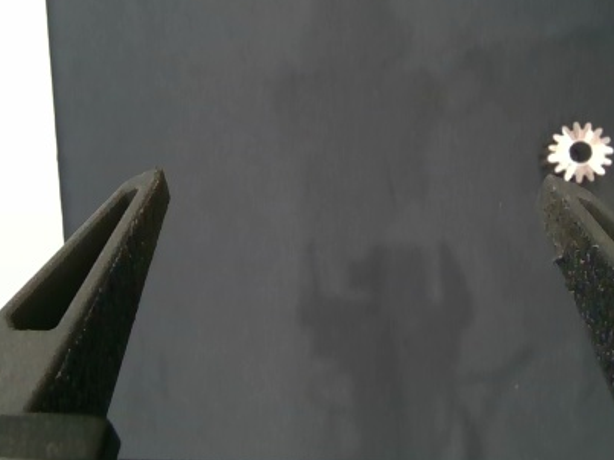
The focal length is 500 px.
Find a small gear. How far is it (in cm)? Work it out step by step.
Position in the image: (581, 150)
Edges: (549, 148), (607, 156)
Span in pixels = √((607 - 549)² + (156 - 148)²) = 59 px
Real span ≈ 3.9 cm
Distance = focal length × real span / span in pixels = 500 × 3.9 / 59 = 33.1 cm
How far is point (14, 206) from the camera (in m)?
0.441
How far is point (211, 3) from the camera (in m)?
0.421
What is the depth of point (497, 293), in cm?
37.0
